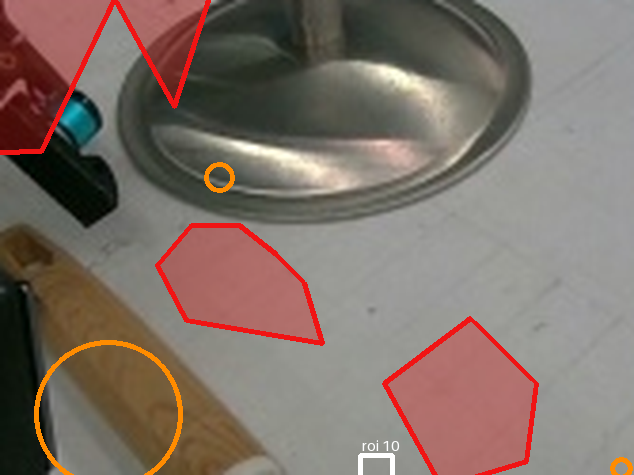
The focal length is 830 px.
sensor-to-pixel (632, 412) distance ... 19.2 cm
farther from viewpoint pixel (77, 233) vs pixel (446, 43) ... pixel (446, 43)
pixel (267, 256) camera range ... 24.3 cm
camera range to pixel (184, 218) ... 25.8 cm
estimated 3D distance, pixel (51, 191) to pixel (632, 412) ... 16.9 cm
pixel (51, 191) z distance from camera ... 24.2 cm
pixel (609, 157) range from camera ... 25.9 cm
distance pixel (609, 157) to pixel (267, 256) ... 11.2 cm
